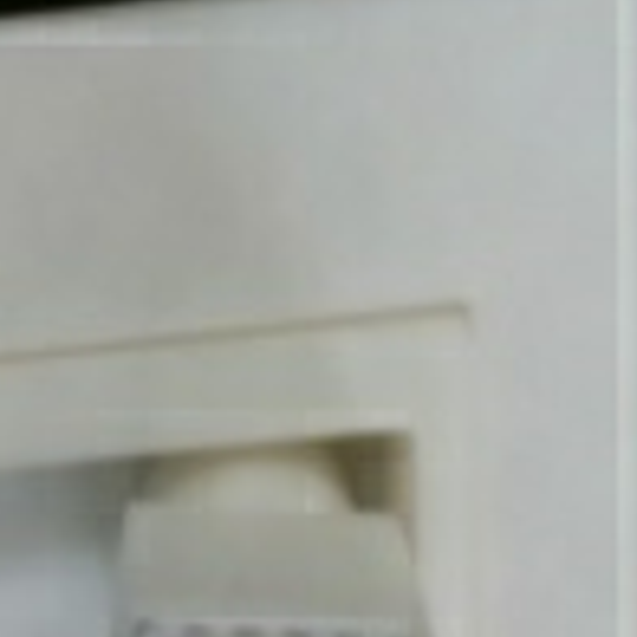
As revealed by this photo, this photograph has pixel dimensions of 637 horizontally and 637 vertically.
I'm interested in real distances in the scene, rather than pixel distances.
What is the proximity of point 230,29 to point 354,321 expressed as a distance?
0.023m

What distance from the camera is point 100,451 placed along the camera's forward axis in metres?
0.113

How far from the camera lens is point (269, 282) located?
4.44 inches

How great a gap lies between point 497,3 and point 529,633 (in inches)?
1.57

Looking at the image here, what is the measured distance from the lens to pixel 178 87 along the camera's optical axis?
0.359 feet

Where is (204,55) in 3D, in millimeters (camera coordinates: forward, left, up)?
(109, 12, 16)

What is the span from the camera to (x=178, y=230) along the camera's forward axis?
0.365ft

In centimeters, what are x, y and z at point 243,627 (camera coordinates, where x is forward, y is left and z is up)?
(9.7, 0.7, -1.7)

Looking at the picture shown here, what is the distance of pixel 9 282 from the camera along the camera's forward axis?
11.0cm

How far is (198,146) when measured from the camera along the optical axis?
110 mm

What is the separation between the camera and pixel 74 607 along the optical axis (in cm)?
14.2

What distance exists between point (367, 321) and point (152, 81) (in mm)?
28

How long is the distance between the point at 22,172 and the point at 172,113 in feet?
0.055

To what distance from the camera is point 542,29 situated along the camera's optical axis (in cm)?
11.3

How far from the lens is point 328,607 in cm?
10.3

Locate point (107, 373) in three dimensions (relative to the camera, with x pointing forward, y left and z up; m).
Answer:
(0.112, 0.023, -0.003)

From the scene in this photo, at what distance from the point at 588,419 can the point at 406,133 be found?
2.7cm

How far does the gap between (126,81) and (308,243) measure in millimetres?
22
